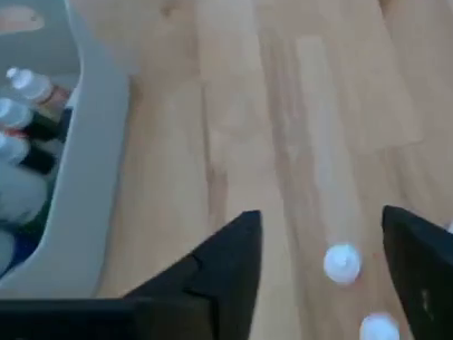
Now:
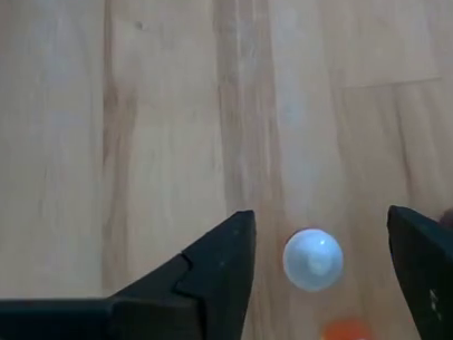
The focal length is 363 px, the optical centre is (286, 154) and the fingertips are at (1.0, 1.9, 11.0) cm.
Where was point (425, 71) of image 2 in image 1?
[414, 137]
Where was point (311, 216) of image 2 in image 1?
[342, 239]
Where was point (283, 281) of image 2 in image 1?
[328, 285]
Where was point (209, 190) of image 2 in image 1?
[276, 230]
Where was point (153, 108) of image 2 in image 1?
[237, 181]
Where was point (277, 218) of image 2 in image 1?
[321, 244]
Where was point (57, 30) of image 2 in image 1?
[175, 139]
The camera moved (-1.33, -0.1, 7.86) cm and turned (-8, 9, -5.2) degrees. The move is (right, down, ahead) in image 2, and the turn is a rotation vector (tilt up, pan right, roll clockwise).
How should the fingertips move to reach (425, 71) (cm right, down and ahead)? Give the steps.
Match in image 1: (414, 137)
Lens distortion: small
Without the rotation = (414, 137) rotated by (8, -9, 5.2) degrees = (357, 96)
Shift in x = 357 − 425 = -68 px
Pixels from centre = 357 − 286 = 71 px
Depth = (focal length × move right − pixels from centre × move ahead) / shift = (363 × (-1.33) − 71 × 7.86) / (-68) = (-482.79 − 558.06) / (-68) = -1040.85 / (-68) = 15.3 cm
Right of the camera = (x − centre x) × depth / focal length = (425 − 286) × 15.3 / 363 = 5.9 cm
Down from the camera = (y − centre y) × depth / focal length = (71 − 154) × 15.3 / 363 = -3.5 cm
From the fingertips = (right, down, depth) − fingertips = (5.9, -3.5, 15.3) − (1.0, 1.9, 11.0) = (4.9, -5.4, 4.3) cm
Would the fingertips close on that exact spot? no
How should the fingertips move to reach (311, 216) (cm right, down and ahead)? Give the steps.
Match in image 1: (342, 239)
Lens distortion: small
Without the rotation = (342, 239) rotated by (8, -9, 5.2) degrees = (279, 188)
Shift in x = 279 − 311 = -32 px
Pixels from centre = 279 − 286 = -7 px
Depth = (focal length × move right − pixels from centre × move ahead) / shift = (363 × (-1.33) − (-7) × 7.86) / (-32) = (-482.79 − (-55.02)) / (-32) = -427.77 / (-32) = 13.4 cm
Right of the camera = (x − centre x) × depth / focal length = (311 − 286) × 13.4 / 363 = 0.9 cm
Down from the camera = (y − centre y) × depth / focal length = (216 − 154) × 13.4 / 363 = 2.3 cm
From the fingertips = (right, down, depth) − fingertips = (0.9, 2.3, 13.4) − (1.0, 1.9, 11.0) = (-0.1, 0.4, 2.4) cm
Would the fingertips close on that exact spot? no
